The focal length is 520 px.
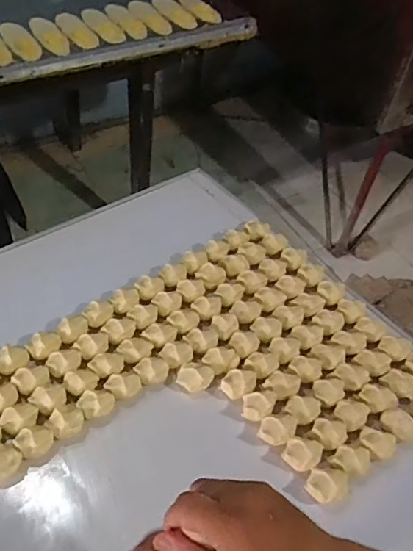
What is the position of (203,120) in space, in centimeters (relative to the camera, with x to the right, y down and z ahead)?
(-1.6, -71.5, 244.2)

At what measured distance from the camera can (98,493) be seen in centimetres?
61.9

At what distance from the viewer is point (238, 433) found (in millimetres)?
677

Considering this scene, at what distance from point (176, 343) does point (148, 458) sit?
0.534ft

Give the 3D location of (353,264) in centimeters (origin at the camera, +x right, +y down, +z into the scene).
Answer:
(58.1, -4.4, 208.9)

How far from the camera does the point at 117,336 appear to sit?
0.75 meters

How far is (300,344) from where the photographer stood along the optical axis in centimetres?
75.2

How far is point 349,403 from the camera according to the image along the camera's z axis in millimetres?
692

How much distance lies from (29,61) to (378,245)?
1.46m

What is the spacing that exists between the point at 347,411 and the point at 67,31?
1240 millimetres

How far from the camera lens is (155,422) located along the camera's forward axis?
2.241 ft

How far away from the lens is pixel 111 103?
2.26 meters

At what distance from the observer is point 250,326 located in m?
0.77

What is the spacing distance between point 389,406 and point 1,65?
1.17 meters

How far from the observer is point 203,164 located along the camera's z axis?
8.311 ft

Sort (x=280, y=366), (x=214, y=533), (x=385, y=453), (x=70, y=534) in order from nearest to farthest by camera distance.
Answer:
(x=214, y=533), (x=70, y=534), (x=385, y=453), (x=280, y=366)

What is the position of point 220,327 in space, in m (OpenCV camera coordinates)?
(0.021, 0.076, 0.764)

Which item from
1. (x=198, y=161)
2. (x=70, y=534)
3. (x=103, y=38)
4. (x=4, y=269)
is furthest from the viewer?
(x=198, y=161)

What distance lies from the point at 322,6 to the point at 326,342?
1746 mm

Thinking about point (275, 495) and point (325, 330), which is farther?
point (325, 330)

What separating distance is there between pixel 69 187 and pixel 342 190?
48.78 inches

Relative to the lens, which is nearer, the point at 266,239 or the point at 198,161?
the point at 266,239

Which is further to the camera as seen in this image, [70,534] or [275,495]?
[70,534]
